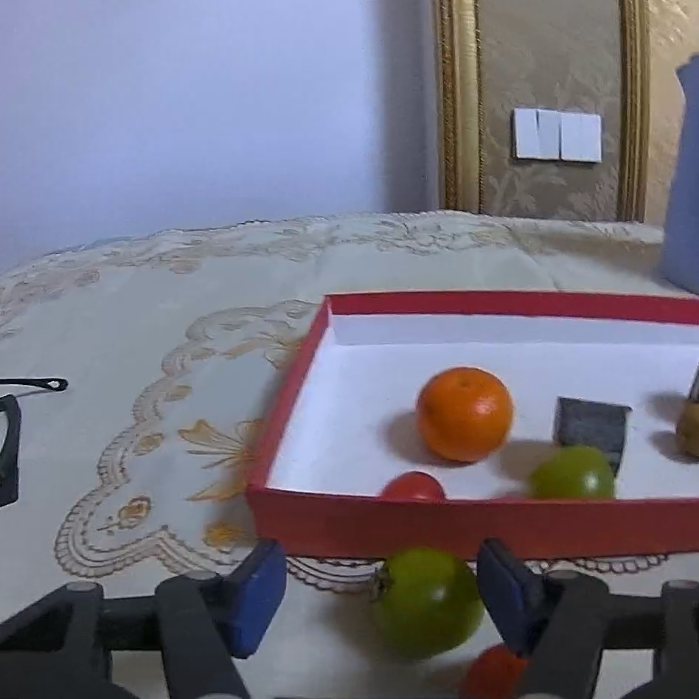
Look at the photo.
Going from the small red tomato seen at (x=414, y=484) to the red tray seen at (x=341, y=431), what are the camera-frame left/right, up/down and forward/back distances? Answer: 32 millimetres left, 18 millimetres up, 73 millimetres forward
Which direction in the image, down or up, should the orange seen at (x=463, y=408) be moved toward the green fruit seen at (x=426, y=604)? Answer: down
Someone wants to drag the orange seen at (x=463, y=408) to the red tray seen at (x=341, y=431). Do they drag it right or left in the picture? Answer: left
Is the orange seen at (x=463, y=408) too wide to fit between the fingers when they open to 20 millimetres? Answer: yes
